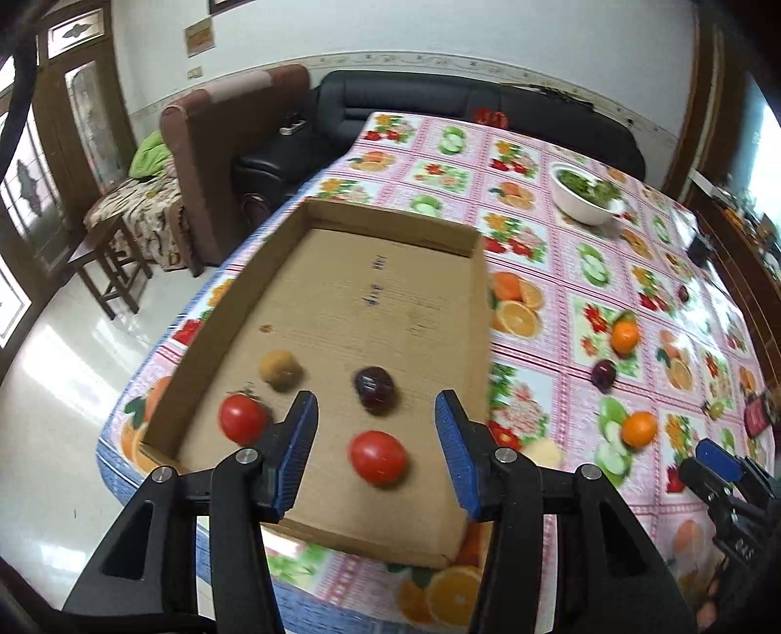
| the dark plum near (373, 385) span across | 2.6 cm |
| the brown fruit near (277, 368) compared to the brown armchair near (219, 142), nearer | the brown fruit |
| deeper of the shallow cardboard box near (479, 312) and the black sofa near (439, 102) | the black sofa |
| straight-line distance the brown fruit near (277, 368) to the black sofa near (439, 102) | 151.4 cm |
